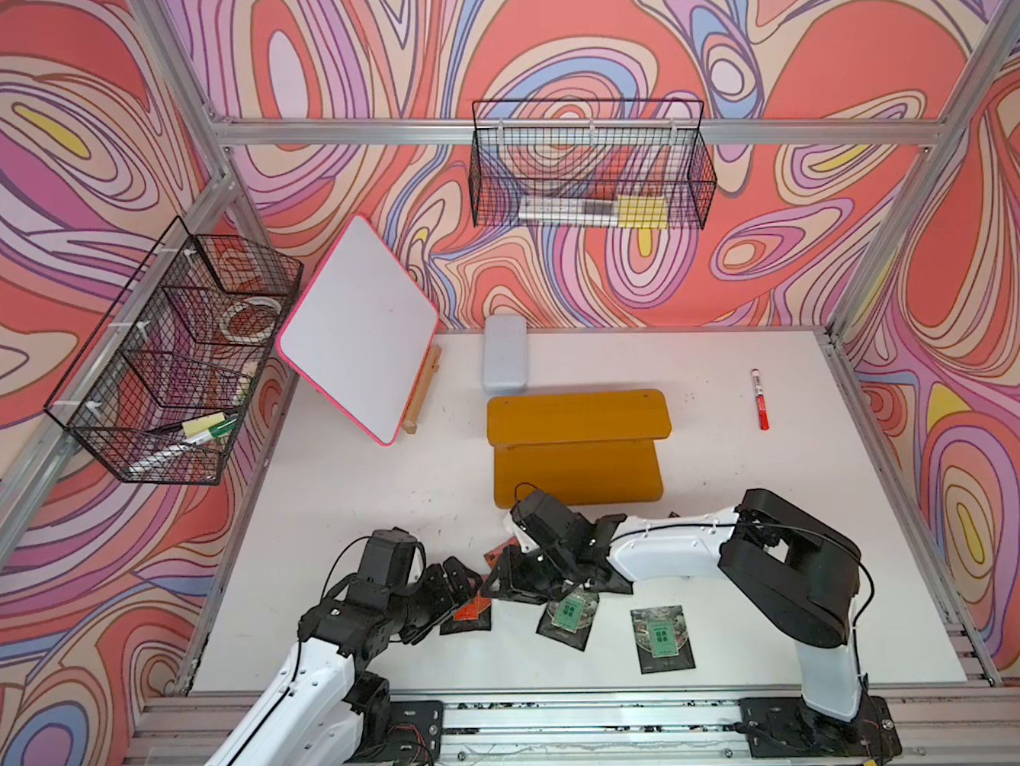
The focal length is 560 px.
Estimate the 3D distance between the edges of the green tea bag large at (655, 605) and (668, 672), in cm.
9.0
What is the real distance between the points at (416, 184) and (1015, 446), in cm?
102.3
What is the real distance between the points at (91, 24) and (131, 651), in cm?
81.2
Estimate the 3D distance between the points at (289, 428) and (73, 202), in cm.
51.3
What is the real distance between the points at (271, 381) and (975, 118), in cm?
131.8
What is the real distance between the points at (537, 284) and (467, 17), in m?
0.499
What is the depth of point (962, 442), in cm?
89.2
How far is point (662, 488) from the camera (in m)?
0.973
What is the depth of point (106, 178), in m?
0.711
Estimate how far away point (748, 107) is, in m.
0.905
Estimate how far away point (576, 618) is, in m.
0.843
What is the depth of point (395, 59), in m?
0.847
